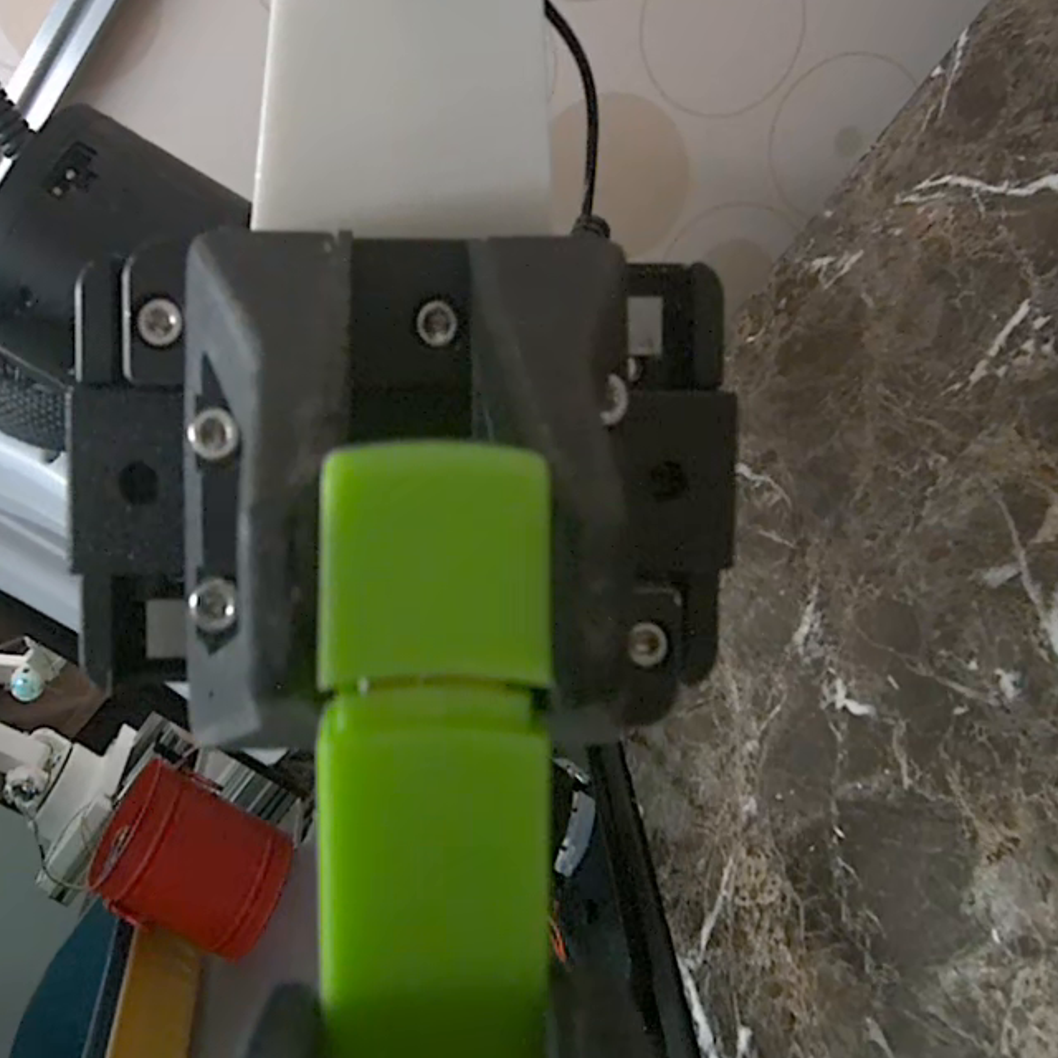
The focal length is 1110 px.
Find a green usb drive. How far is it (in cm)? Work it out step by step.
Location: (432, 723)
Opposite edges: (319, 836), (549, 836)
Size in pixels = 549 − 319 = 230 px
True size ≈ 1.8 cm
Depth = focal length × true size ÷ size in pixels = 1110 × 1.8 ÷ 230 = 8.7 cm
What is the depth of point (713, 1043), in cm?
38.7
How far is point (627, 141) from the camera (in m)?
0.72
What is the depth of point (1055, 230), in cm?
46.5
